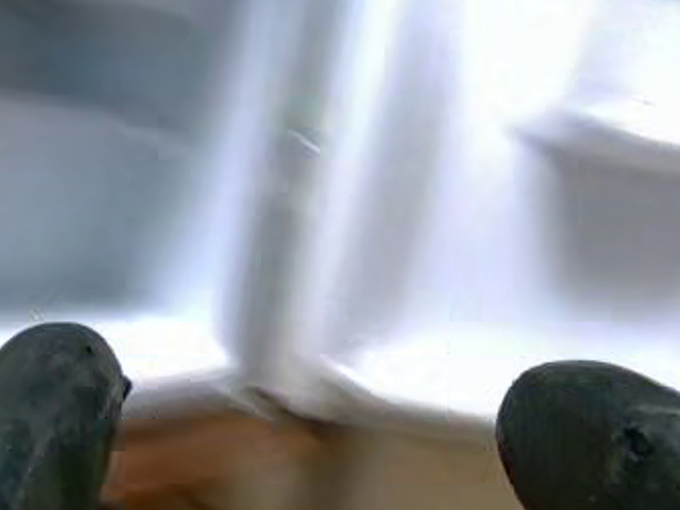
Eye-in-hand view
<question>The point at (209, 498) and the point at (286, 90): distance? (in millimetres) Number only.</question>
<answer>347</answer>
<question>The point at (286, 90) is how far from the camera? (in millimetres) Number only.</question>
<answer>647</answer>
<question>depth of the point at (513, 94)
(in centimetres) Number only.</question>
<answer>59.5</answer>
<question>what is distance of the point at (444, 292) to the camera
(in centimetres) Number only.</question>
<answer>63.1</answer>
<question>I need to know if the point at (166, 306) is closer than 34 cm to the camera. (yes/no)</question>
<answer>No</answer>
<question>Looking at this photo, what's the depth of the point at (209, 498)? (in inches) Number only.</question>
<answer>27.1</answer>
